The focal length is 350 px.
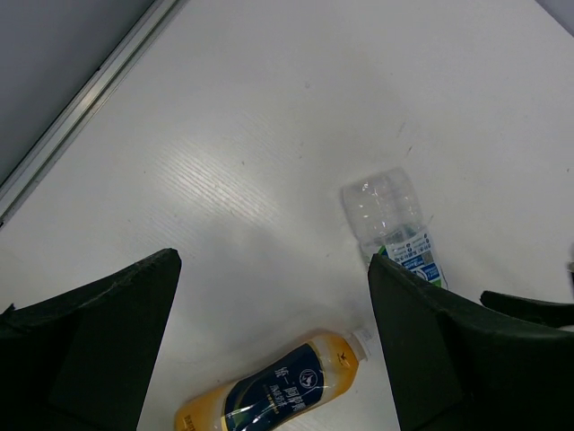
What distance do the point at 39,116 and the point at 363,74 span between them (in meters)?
0.346

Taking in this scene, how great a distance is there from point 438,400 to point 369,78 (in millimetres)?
389

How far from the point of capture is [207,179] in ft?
1.243

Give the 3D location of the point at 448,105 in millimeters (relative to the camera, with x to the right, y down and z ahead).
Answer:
(197, -137, 425)

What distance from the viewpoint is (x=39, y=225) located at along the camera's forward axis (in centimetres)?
35.2

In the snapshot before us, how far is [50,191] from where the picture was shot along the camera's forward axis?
35.3 cm

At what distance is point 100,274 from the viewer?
361 mm

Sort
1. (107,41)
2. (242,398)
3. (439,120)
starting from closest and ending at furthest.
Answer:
1. (242,398)
2. (107,41)
3. (439,120)

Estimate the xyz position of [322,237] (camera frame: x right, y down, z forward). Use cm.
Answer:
(4.0, 2.1, 40.0)

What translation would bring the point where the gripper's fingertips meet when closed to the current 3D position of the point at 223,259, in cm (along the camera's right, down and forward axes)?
(-6.2, 2.7, 23.2)

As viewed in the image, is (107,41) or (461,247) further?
(461,247)

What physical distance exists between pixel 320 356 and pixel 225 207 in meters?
0.182

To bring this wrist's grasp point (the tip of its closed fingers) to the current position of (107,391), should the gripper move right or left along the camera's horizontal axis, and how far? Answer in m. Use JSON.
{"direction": "left", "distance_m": 0.040}

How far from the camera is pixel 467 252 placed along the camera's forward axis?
42.8cm

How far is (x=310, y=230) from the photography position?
397 millimetres

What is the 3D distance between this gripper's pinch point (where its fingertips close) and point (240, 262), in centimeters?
24.1

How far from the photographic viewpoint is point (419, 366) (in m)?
0.097

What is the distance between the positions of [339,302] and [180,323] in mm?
176

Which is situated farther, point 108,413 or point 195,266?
point 195,266

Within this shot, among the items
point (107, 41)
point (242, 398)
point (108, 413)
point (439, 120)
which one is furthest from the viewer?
point (439, 120)

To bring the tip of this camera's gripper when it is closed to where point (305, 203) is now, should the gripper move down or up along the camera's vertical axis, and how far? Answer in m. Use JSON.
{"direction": "up", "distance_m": 0.034}

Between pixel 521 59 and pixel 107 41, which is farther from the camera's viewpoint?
pixel 521 59

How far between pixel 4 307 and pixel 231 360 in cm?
23.4

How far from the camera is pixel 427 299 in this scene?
0.094 meters

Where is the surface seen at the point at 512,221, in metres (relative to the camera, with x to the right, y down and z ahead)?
(0.283, 0.003, 0.438)

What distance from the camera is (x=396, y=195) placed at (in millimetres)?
401

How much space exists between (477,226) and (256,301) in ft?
0.930
